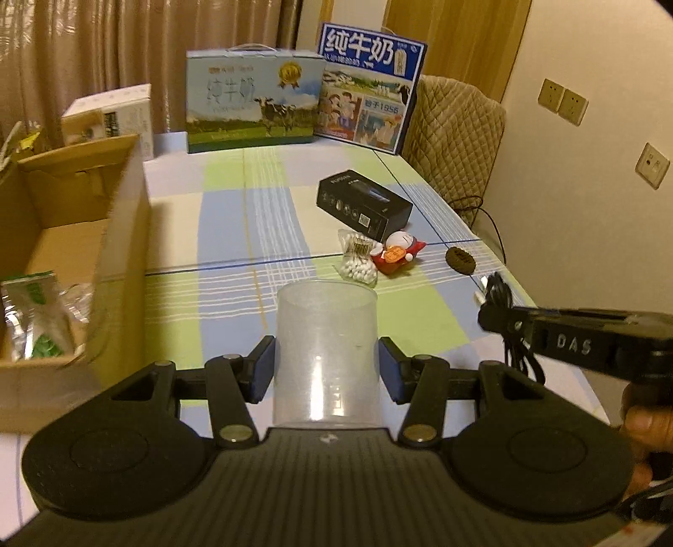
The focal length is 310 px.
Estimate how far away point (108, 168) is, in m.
0.338
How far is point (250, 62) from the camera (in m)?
0.478
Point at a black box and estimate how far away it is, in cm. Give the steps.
Location: (374, 211)
Endpoints: (319, 182), (404, 227)
Size in pixels = √((404 - 319)² + (227 - 182)²) = 96 px
Actual size ≈ 14.4 cm
Depth = focal length · actual size / size in pixels = 310 · 14.4 / 96 = 46.5 cm
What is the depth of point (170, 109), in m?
1.228
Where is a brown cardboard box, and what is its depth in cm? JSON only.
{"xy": [73, 205], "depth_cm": 34.7}
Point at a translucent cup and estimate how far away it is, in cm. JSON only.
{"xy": [326, 381], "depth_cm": 12.4}
